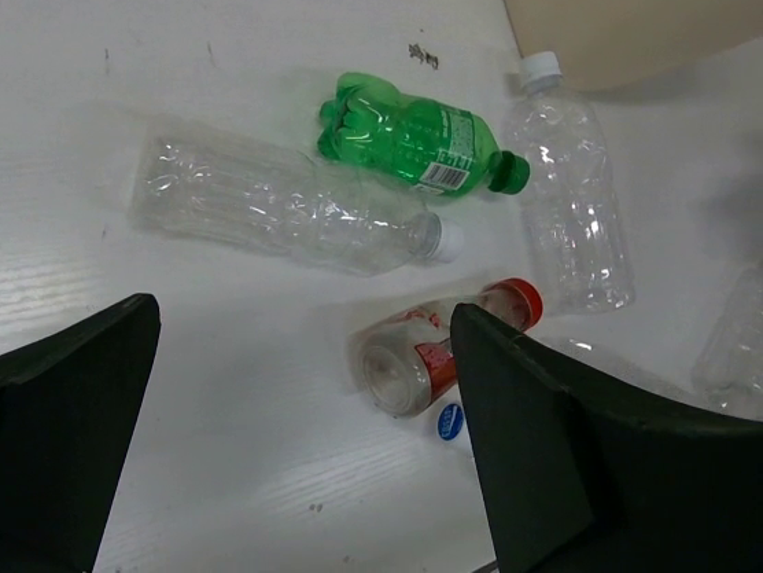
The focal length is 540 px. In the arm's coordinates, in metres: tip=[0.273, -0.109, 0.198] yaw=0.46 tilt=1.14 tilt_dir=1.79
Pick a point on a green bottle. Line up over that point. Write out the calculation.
Green bottle: at (428, 143)
Where the gripper would land: (171, 332)
Offset right in the image ≈ 0.142 m
Offset up in the image ≈ 0.119 m
Image right, in the arm's axes = (cos(yaw), sin(yaw)) = (cos(0.46), sin(0.46)) = (0.896, 0.444)
Image up, in the arm's axes = (-sin(yaw), cos(yaw)) = (-0.444, 0.896)
Move = offset right × image right + offset up × image up = 0.142 × (0.896, 0.444) + 0.119 × (-0.444, 0.896) = (0.074, 0.170) m
Target = tip + move = (0.273, -0.109) + (0.074, 0.170) = (0.347, 0.061) m
Length of the move = √(0.074² + 0.170²) = 0.185 m
Already lined up (within 0.02 m)? 0.185 ≥ 0.02, so no
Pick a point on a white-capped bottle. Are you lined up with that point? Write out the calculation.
White-capped bottle: at (575, 235)
Where the gripper would land: (171, 332)
Offset right in the image ≈ 0.339 m
Offset up in the image ≈ 0.091 m
Image right, in the arm's axes = (cos(yaw), sin(yaw)) = (cos(0.46), sin(0.46)) = (0.896, 0.444)
Image up, in the arm's axes = (-sin(yaw), cos(yaw)) = (-0.444, 0.896)
Move = offset right × image right + offset up × image up = 0.339 × (0.896, 0.444) + 0.091 × (-0.444, 0.896) = (0.263, 0.232) m
Target = tip + move = (0.273, -0.109) + (0.263, 0.232) = (0.536, 0.123) m
Length of the move = √(0.263² + 0.232²) = 0.351 m
Lined up (within 0.02 m)? 0.351 ≥ 0.02, so no
